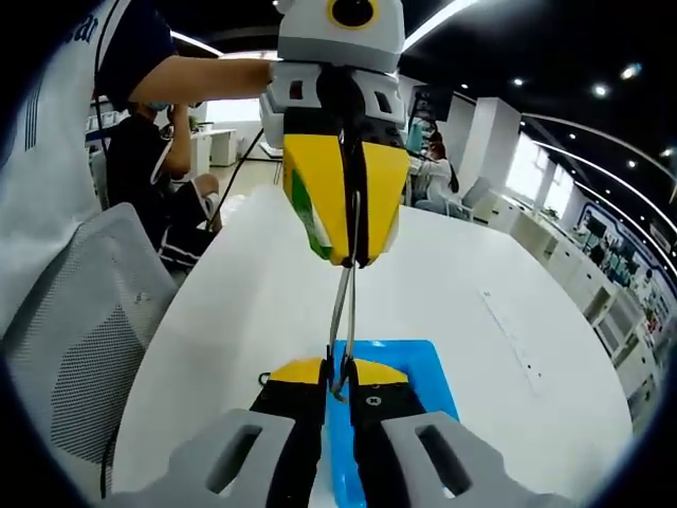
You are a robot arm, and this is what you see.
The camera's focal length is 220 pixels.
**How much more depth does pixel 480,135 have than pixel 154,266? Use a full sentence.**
The distance from the camera to pixel 480,135 exceeds that to pixel 154,266 by 275.4 cm.

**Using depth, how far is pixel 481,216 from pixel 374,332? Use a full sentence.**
Pixel 374,332 lies at a distance from pixel 481,216 of about 396.1 cm.

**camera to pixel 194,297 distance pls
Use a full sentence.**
The camera depth at pixel 194,297 is 27.5 cm.

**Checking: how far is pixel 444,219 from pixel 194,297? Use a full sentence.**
distance from pixel 444,219 to pixel 194,297 is roughly 84.6 cm

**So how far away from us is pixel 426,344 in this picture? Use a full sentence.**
The distance from the camera to pixel 426,344 is 22.7 cm.

